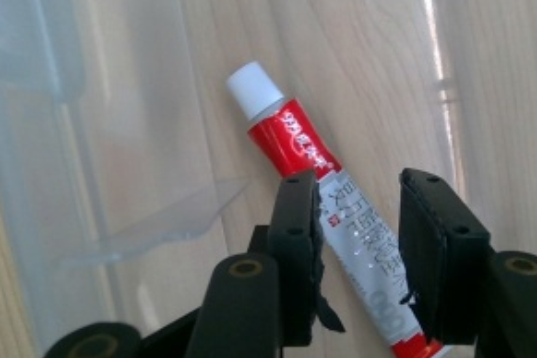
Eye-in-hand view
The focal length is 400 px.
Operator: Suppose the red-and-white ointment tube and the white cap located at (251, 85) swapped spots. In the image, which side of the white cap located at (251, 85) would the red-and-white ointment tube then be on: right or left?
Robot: Left
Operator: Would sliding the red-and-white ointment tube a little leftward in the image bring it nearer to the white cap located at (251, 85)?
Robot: Yes
